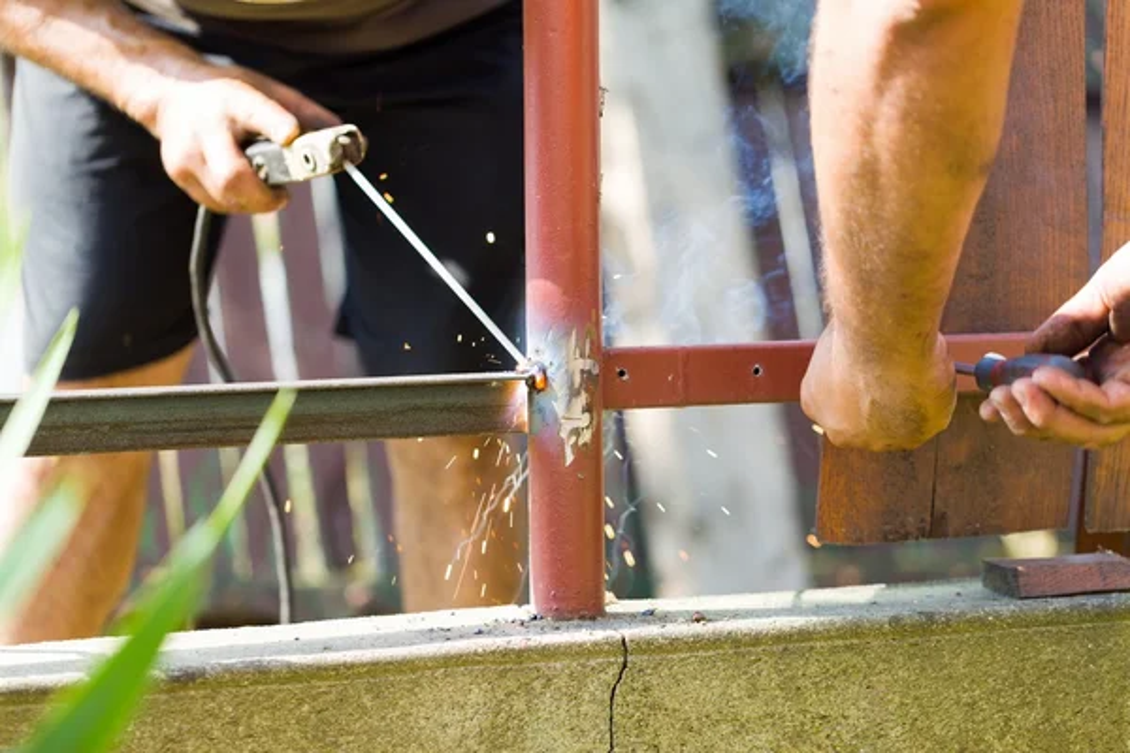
Prompt: The horizontal metal bar at <742, 371> or the spot at pixel <477, 194>: which one is nearer the camera?
(A) the spot at pixel <477, 194> (B) the horizontal metal bar at <742, 371>
Response: (B) the horizontal metal bar at <742, 371>

Prompt: Tell me the distance from the viewpoint to the spot at pixel <157, 411>.
(A) 4.5 feet (B) 19.2 feet (C) 9.3 feet (D) 39.3 feet
Response: (A) 4.5 feet

Prompt: 3 feet: is the spot at pixel <710, 304> farther than that from the camera?
(A) Yes (B) No
Response: (A) Yes

Prompt: What's the distance from my viewpoint to the spot at pixel <112, 196>?
(A) 5.7 feet (B) 2.7 feet (C) 1.3 feet
Response: (A) 5.7 feet

